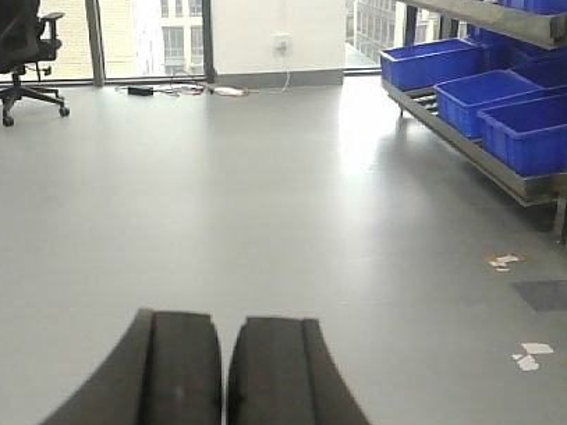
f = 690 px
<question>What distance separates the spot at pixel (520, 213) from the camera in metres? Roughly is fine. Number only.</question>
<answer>2.7</answer>
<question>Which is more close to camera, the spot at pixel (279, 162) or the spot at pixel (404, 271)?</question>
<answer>spot at pixel (404, 271)</answer>
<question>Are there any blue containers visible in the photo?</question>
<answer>Yes, there are blue containers in the photo.</answer>
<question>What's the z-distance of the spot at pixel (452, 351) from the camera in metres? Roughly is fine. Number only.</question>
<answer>1.8</answer>
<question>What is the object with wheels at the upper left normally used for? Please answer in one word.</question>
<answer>Sitting</answer>
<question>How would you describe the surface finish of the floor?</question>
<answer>The floor is smooth, grey and slightly glossy.</answer>
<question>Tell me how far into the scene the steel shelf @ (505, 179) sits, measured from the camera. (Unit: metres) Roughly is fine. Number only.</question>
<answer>2.6</answer>
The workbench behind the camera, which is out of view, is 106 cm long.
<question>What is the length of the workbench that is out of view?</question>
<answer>106 cm</answer>
